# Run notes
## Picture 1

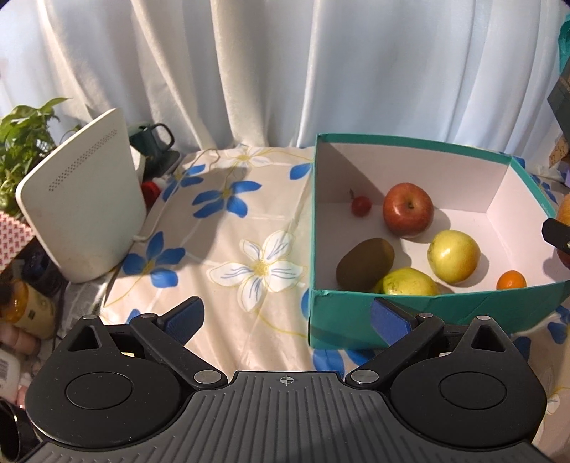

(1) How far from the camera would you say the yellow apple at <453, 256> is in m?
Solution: Around 0.236 metres
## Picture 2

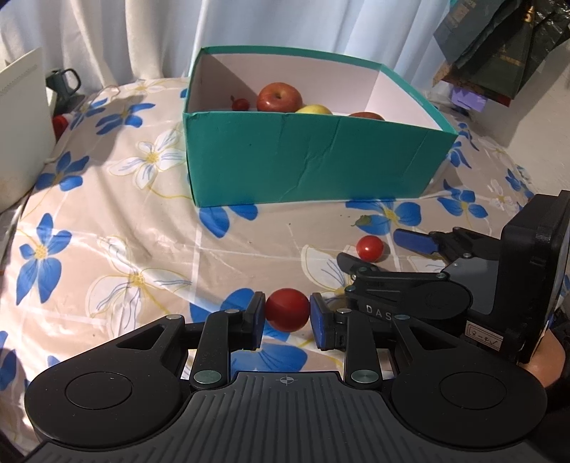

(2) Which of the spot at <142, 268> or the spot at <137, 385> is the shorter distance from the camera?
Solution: The spot at <137, 385>
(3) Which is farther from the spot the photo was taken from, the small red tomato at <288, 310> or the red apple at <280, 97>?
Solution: The red apple
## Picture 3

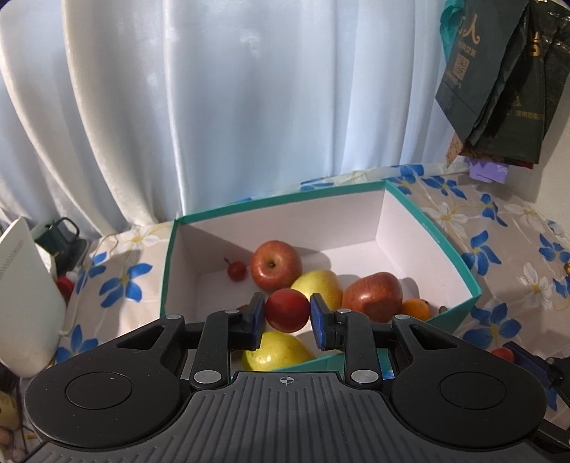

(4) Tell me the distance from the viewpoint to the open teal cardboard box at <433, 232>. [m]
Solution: Around 0.264 metres
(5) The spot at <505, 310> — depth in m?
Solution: Around 0.275 metres
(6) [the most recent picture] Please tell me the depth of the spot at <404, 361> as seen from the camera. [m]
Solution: Around 0.072 metres
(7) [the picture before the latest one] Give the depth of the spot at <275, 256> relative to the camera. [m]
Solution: Around 0.244 metres
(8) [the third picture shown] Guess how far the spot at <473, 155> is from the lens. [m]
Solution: Around 0.404 metres
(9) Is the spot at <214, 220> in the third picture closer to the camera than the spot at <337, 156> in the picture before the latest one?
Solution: Nope
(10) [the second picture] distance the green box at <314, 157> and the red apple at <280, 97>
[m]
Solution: Around 0.157 metres
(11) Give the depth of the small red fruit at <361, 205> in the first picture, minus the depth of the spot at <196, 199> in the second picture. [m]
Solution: 0.079 metres
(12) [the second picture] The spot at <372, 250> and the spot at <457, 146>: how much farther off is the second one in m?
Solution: Around 0.184 metres
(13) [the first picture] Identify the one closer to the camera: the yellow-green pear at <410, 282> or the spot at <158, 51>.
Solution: The yellow-green pear at <410, 282>
